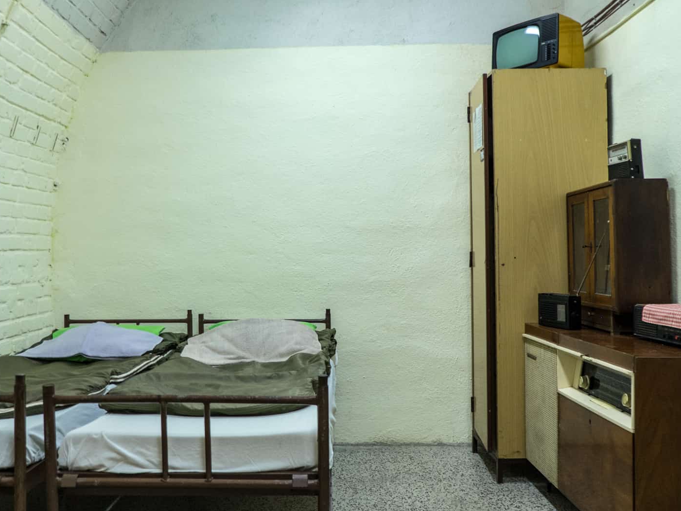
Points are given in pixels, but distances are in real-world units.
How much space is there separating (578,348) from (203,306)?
225cm

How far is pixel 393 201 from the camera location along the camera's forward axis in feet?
11.8

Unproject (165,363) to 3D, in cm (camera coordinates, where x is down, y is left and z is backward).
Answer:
(54, 88, -271)

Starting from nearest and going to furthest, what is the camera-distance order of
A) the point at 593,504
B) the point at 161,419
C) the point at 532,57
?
the point at 161,419, the point at 593,504, the point at 532,57

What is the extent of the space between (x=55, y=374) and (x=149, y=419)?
0.82 metres

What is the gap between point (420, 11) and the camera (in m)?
3.64

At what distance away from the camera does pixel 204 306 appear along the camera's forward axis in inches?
141

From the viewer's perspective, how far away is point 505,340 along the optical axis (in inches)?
119

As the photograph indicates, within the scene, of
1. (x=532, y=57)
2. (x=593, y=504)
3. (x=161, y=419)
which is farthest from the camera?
(x=532, y=57)

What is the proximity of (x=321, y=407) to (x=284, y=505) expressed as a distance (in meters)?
1.12

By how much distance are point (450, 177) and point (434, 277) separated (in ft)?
2.15

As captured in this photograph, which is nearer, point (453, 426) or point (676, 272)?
point (676, 272)

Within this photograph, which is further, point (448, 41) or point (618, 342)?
point (448, 41)

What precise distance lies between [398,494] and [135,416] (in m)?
1.45

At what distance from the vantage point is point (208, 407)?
6.02ft

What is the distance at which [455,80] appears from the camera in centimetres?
361

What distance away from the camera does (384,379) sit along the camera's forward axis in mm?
3557

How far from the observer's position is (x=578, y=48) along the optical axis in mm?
3094

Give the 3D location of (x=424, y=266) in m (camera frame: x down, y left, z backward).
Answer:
(0.07, -0.54, -3.57)

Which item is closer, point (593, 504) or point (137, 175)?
point (593, 504)

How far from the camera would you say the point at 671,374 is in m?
1.96

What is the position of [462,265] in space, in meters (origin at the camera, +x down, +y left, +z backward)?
(0.06, -0.78, -3.57)

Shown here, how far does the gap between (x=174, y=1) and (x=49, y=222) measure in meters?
1.73
